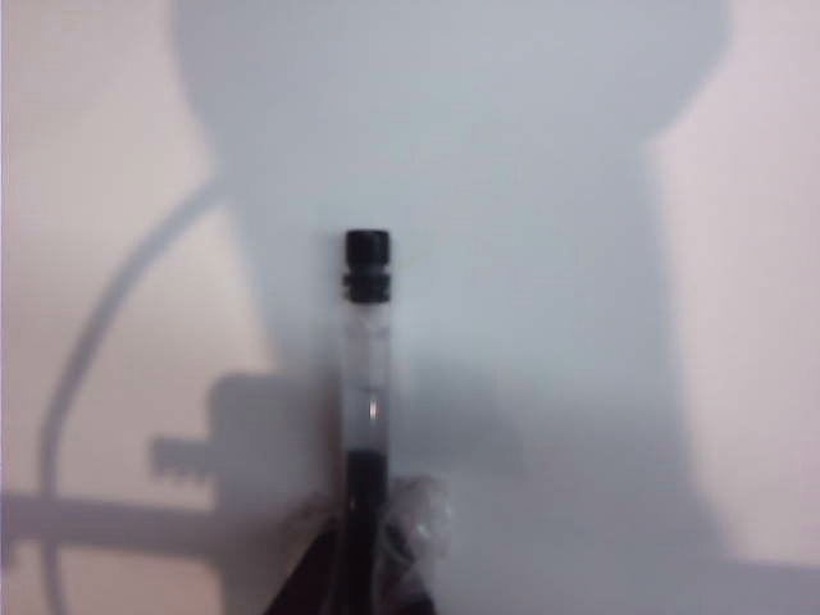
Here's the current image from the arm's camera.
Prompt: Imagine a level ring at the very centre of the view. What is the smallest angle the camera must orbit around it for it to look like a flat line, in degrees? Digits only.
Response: 75

